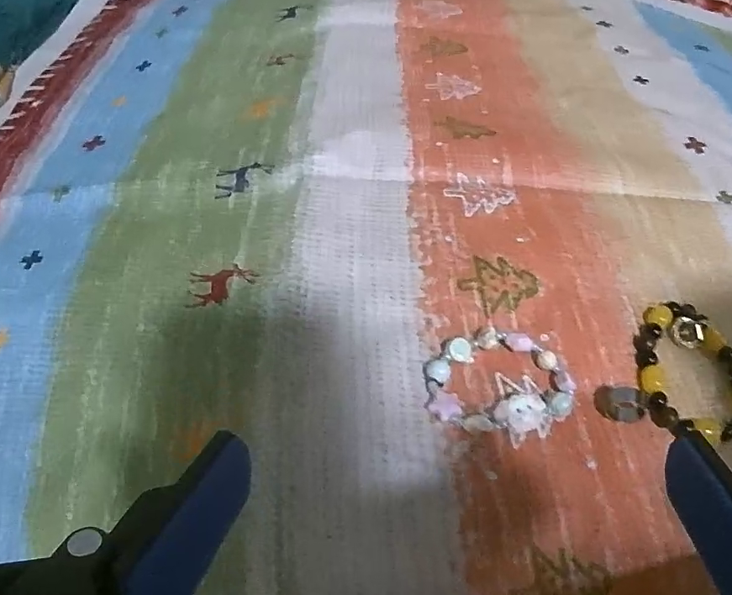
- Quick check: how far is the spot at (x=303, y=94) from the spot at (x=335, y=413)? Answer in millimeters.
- 248 mm.
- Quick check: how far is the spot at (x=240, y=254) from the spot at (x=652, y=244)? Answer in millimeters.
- 237 mm.
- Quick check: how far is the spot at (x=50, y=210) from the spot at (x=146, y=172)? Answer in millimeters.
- 71 mm.
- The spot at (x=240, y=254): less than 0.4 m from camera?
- Yes.
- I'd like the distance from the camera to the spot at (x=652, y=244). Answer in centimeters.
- 27.4 cm.
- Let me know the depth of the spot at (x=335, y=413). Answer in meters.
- 0.212 m.
